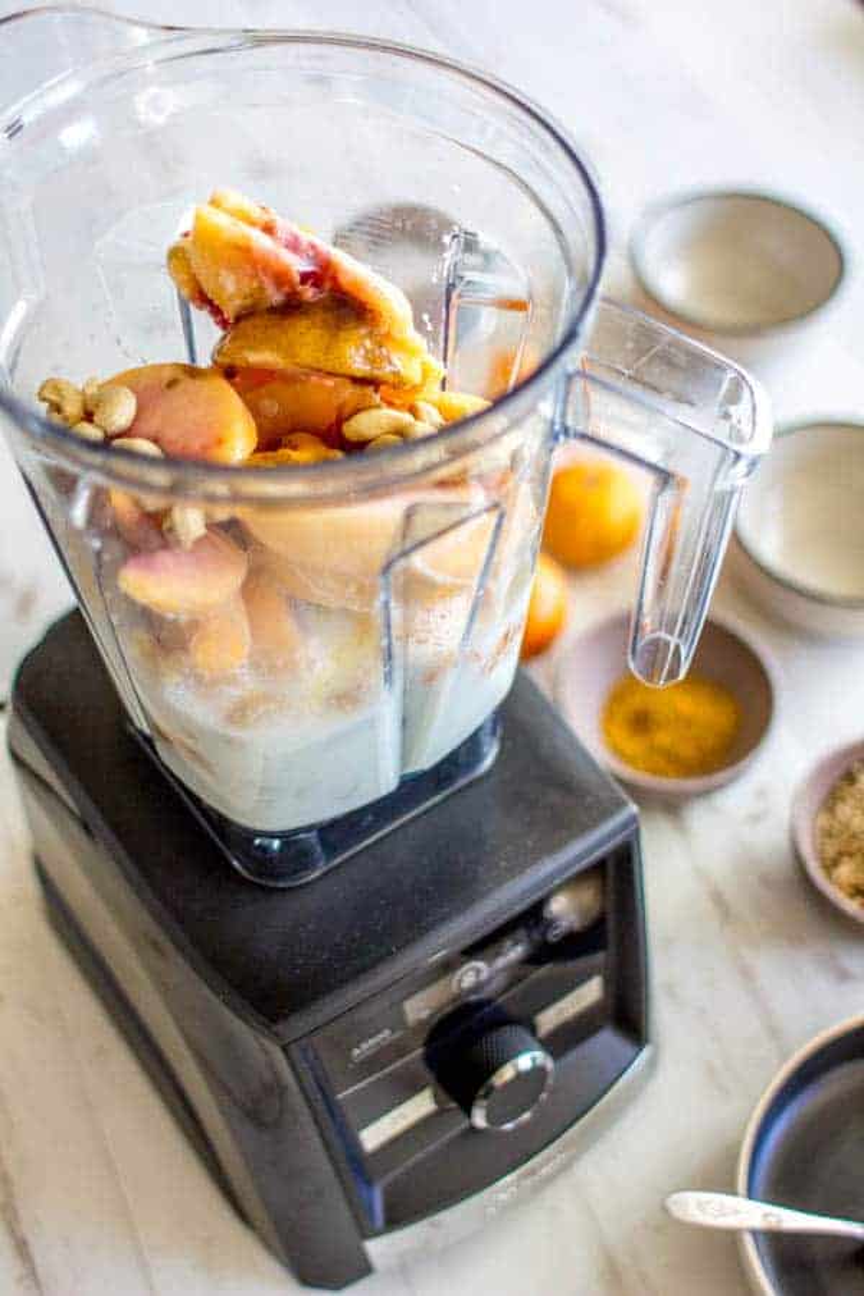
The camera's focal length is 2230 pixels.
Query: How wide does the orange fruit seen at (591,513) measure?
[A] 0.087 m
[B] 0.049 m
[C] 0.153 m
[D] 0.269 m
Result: B
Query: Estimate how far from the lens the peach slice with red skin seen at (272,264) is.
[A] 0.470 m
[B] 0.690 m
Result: B
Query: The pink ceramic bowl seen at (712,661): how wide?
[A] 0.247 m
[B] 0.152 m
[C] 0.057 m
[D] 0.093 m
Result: D
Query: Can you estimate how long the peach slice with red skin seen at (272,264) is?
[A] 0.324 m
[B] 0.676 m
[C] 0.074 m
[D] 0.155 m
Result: C
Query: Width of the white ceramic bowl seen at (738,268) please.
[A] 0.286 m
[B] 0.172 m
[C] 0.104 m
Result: C
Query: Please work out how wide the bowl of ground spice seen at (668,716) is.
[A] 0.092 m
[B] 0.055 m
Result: A
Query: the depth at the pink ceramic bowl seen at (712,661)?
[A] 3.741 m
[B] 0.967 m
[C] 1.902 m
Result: B
